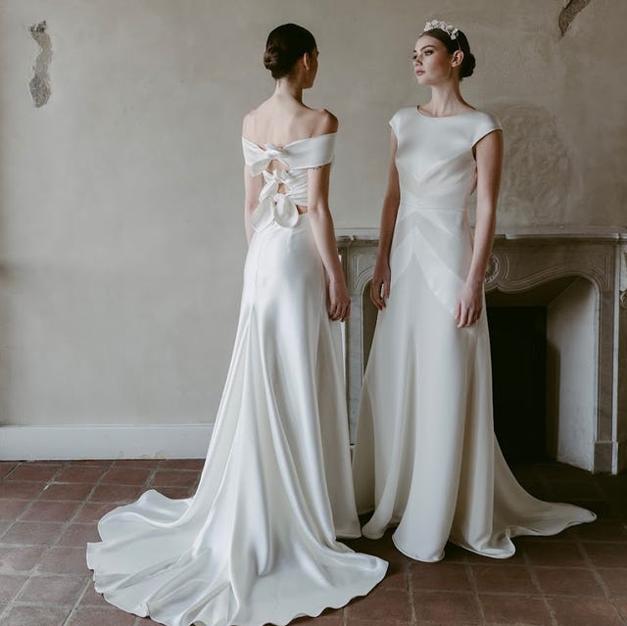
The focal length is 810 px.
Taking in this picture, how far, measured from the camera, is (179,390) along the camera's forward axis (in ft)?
15.4

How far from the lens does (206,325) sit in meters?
4.64

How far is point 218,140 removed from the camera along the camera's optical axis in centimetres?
448

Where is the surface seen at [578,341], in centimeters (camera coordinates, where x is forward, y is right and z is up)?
(457, 149, -16)

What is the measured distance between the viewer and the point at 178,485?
4.25 metres

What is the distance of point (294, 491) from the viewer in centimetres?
312

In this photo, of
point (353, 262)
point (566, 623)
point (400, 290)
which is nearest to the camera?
point (566, 623)

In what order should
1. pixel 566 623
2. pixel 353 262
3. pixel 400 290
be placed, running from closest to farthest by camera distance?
1. pixel 566 623
2. pixel 400 290
3. pixel 353 262

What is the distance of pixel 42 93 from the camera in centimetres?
445

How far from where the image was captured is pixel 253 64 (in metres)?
4.43

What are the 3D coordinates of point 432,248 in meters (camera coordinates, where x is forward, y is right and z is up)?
(3.37, 0.49, 0.27)

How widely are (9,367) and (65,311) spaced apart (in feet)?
1.54

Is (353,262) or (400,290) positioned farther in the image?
(353,262)

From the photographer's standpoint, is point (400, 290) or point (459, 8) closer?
point (400, 290)

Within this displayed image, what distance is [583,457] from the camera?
14.9 ft

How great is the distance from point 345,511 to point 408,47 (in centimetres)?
251

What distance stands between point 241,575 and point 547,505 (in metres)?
1.61

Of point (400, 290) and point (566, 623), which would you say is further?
point (400, 290)

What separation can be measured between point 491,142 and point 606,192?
5.23 feet

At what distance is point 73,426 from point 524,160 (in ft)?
9.71

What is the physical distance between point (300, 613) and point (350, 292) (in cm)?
189

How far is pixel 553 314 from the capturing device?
15.6 ft

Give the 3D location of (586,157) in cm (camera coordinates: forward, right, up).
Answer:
(451, 151, 86)
